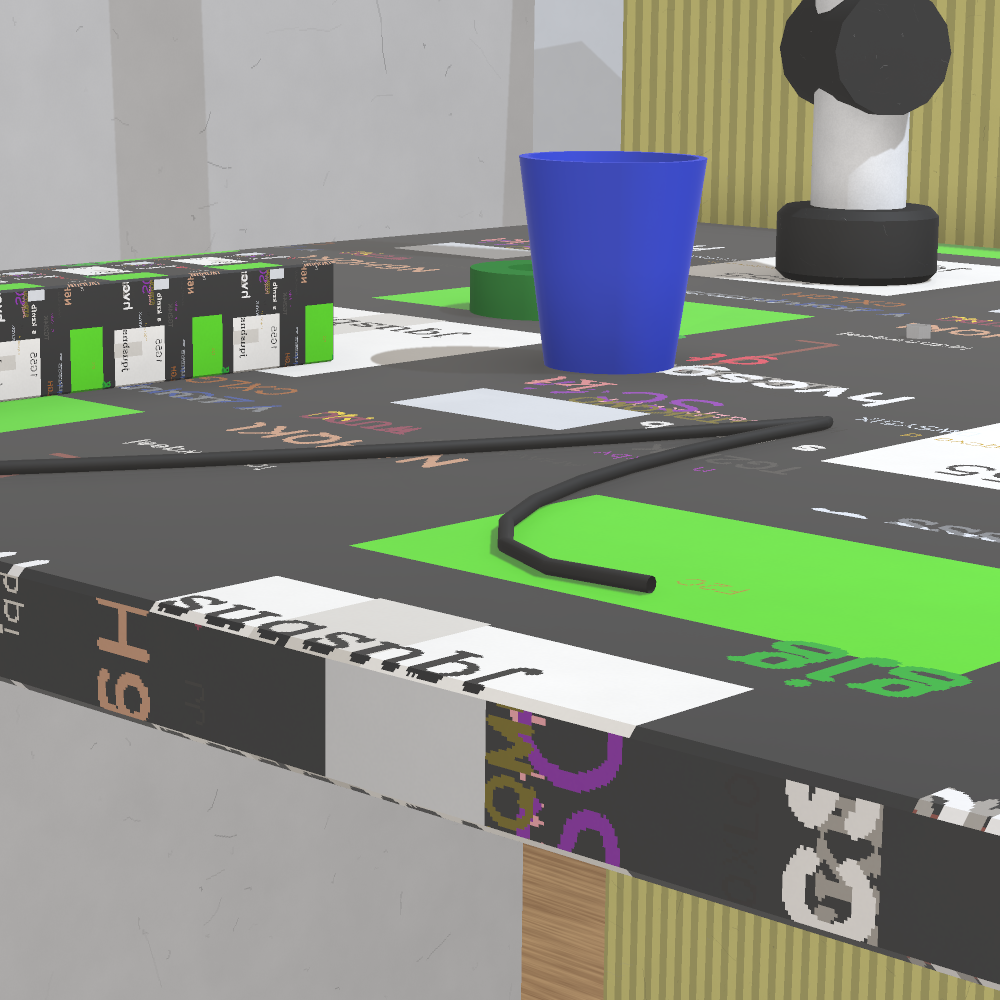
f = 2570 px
[INFO] larger camera distance the spot at <842, 504> or the cup at pixel <611, 255>: The cup at pixel <611, 255>.
[INFO] the spot at <138, 244> to the spot at <810, 273> depth separation: 7.7 in.
[INFO] range to the nut at pixel <918, 331>: 40.6 in.
[INFO] the spot at <384, 719> depth from viewpoint: 20.8 in.
[INFO] extra depth of the spot at <625, 273> over the spot at <76, 617>: 12.6 in.
[INFO] the spot at <919, 263> distance to camera: 48.2 in.
